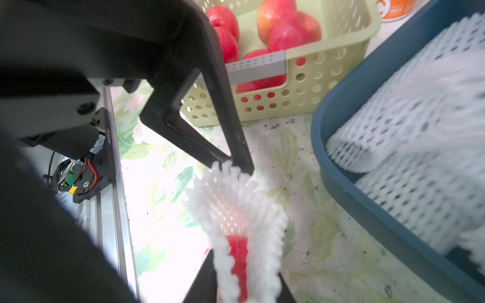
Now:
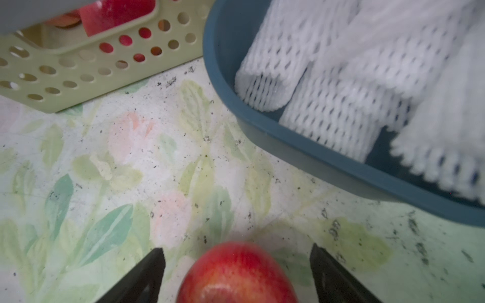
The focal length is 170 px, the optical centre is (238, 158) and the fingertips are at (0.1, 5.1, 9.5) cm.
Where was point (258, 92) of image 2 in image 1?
[346, 153]
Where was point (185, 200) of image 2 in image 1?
[257, 215]
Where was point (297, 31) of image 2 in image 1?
[396, 119]
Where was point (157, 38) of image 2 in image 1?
[277, 98]
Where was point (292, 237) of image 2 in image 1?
[344, 294]
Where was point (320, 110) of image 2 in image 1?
[400, 185]
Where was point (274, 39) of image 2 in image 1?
[372, 120]
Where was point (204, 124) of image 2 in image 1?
[290, 164]
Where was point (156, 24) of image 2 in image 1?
[281, 91]
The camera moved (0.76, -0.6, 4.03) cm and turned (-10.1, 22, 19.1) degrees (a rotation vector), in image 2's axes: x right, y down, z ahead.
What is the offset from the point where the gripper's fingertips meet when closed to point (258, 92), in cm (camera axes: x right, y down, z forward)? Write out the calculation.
Same point in image 1: (346, 153)
Lens distortion: small, but non-square pixels can throw off triangulation
Estimated depth ≈ 11.3 cm
Right of the camera ≈ 1.3 cm
Down from the camera ≈ -4.1 cm
Offset = (right, down, depth) - fingertips = (1.3, -4.1, 11.3) - (0.1, 5.1, 9.5) = (1.2, -9.2, 1.8) cm
If I closed now, would that point be between the fingertips? no
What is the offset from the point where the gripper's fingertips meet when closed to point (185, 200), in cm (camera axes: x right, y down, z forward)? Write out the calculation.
Same point in image 1: (257, 215)
Lens distortion: small
Corrected for the turn = (257, 215) rotated by (10.1, -22, -19.1) degrees = (205, 186)
Parallax in x = 205 - 185 = 20 px
Pixels from centre = 205 - 238 = -33 px
Depth = (focal length × move right - pixels from centre × move ahead) / parallax = (170 × 0.76 - (-33) × 4.03) / 20 = (129.2 - (-132.99)) / 20 = 262.19 / 20 = 13.1 cm
Right of the camera = (x - centre x) × depth / focal length = (185 - 238) × 13.1 / 170 = -4.1 cm
Down from the camera = (y - centre y) × depth / focal length = (200 - 158) × 13.1 / 170 = 3.2 cm
Offset = (right, down, depth) - fingertips = (-4.1, 3.2, 13.1) - (0.1, 5.1, 9.5) = (-4.2, -1.9, 3.6) cm
If I closed now, would that point be between the fingertips? no
